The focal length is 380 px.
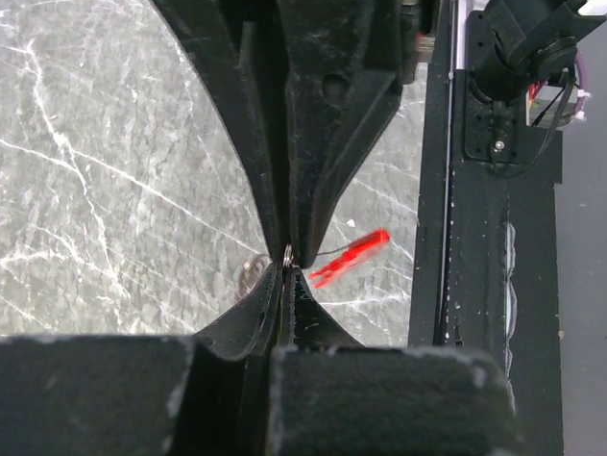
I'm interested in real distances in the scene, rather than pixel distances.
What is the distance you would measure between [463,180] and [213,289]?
30.4cm

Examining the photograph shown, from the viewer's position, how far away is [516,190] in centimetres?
42.0

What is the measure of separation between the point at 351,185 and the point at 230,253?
0.512 feet

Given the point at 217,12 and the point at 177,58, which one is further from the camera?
the point at 177,58

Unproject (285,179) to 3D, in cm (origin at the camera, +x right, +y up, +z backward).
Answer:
(-0.6, 1.6, -12.4)

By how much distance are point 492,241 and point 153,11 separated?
50.9 cm

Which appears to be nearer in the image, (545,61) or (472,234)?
(545,61)

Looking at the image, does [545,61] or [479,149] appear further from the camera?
[479,149]

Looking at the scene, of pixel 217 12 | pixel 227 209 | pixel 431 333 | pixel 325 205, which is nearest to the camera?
pixel 217 12

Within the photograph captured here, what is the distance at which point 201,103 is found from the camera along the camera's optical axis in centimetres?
45.6

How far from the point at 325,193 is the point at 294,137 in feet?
0.096

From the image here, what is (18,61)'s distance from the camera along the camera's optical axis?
1.557 feet

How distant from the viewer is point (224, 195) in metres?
0.429

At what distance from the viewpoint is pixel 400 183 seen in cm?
42.9

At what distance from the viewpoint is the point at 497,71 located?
40.1 cm

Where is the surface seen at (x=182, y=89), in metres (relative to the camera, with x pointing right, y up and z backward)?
(-0.150, 0.170, -0.461)

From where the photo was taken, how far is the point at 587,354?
38.1 cm

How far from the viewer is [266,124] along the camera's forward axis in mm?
108

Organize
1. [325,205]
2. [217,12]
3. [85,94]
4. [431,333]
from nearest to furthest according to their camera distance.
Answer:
1. [217,12]
2. [325,205]
3. [431,333]
4. [85,94]

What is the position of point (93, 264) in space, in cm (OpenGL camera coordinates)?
(-23.3, -4.0, -41.4)

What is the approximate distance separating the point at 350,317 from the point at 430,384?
0.376 m

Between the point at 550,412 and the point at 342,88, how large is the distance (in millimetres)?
424

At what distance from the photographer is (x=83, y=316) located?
0.402m
